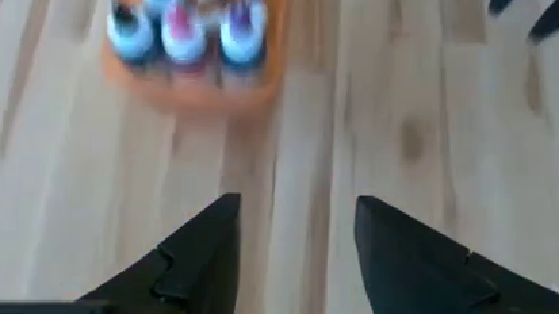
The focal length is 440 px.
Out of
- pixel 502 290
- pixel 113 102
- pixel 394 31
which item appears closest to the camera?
pixel 502 290

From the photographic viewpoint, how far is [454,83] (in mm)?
379

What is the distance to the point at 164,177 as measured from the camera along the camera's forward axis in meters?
0.348

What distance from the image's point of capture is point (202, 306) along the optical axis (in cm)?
6.4

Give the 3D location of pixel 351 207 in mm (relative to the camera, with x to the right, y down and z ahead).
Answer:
(56, 39, 347)

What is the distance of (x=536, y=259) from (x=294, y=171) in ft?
0.643

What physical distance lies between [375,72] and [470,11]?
111mm

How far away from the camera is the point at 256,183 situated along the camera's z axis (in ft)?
1.145

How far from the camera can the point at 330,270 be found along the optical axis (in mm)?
333

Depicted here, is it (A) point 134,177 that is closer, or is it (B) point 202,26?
(B) point 202,26

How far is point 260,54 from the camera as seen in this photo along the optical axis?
289 millimetres

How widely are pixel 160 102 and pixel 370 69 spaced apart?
18.0 centimetres

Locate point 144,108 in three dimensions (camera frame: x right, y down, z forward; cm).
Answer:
(-11.4, -4.0, 36.2)

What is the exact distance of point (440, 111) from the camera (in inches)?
14.62

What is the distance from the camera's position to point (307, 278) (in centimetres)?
33.1

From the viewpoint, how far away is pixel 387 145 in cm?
36.1

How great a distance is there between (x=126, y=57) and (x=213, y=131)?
0.097m

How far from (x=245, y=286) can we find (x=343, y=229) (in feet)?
0.280

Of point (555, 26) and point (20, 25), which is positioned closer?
point (555, 26)

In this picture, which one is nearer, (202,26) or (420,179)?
(202,26)

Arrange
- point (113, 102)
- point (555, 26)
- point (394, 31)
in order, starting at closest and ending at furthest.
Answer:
point (555, 26)
point (113, 102)
point (394, 31)

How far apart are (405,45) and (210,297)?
14.21 inches

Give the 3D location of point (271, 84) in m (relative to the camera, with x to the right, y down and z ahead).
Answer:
(-0.007, -0.056, 0.337)
